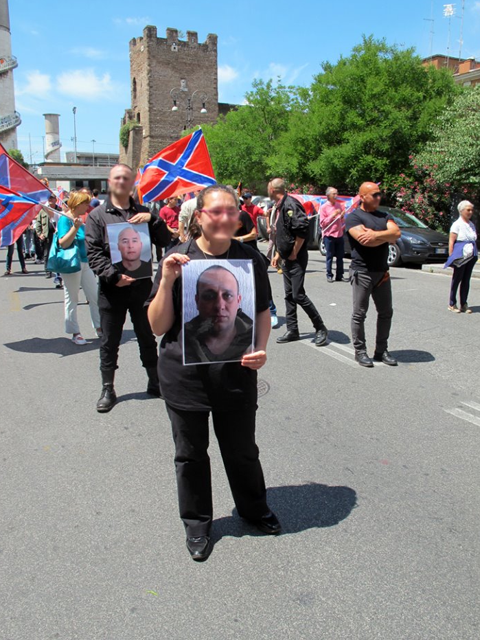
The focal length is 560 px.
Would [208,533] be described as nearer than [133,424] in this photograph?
Yes

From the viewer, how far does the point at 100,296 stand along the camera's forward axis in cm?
478

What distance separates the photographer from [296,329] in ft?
24.0

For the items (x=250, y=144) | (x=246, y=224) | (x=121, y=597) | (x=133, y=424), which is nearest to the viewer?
(x=121, y=597)

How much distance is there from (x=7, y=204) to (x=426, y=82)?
18.9 meters

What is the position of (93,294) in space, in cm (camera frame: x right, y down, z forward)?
(-194, -33, 749)

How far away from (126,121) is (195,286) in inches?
2869

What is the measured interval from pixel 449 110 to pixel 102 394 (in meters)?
17.9

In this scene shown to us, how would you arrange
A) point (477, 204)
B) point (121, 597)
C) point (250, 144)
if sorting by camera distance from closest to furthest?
1. point (121, 597)
2. point (477, 204)
3. point (250, 144)

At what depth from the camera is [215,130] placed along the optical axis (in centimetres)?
4030

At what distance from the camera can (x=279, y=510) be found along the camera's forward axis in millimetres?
3260

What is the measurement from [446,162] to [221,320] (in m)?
17.8

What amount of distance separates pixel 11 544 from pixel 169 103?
220 feet

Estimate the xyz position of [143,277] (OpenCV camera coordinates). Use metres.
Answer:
(-0.80, -0.36, 4.70)

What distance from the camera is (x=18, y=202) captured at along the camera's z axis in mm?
8258

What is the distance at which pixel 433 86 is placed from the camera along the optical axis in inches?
873

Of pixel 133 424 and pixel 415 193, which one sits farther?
pixel 415 193

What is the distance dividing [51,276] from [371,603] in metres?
13.0

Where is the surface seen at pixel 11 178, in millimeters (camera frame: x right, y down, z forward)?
(-3372, -2080, 8322)

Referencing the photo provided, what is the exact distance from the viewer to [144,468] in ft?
12.4

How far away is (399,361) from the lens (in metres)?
6.28

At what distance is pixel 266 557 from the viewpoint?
111 inches
